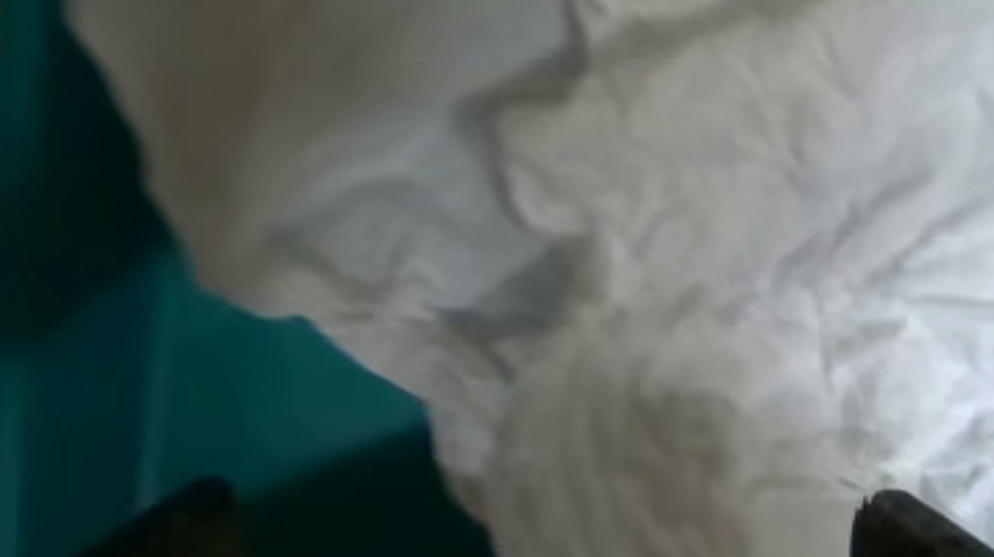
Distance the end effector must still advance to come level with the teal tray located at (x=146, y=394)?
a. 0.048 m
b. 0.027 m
b
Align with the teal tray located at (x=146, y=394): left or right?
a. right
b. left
b
